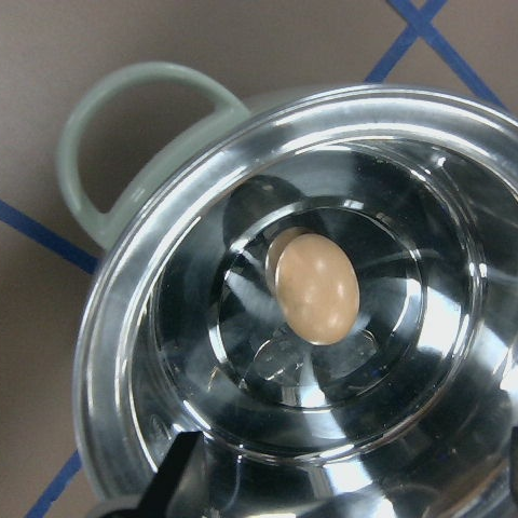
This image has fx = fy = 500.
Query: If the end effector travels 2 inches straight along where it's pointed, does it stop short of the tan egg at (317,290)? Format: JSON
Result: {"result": true}
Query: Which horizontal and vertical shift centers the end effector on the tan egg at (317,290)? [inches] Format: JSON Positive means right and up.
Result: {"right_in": -0.4, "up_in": 1.3}
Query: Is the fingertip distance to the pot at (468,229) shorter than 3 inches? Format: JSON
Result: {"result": false}
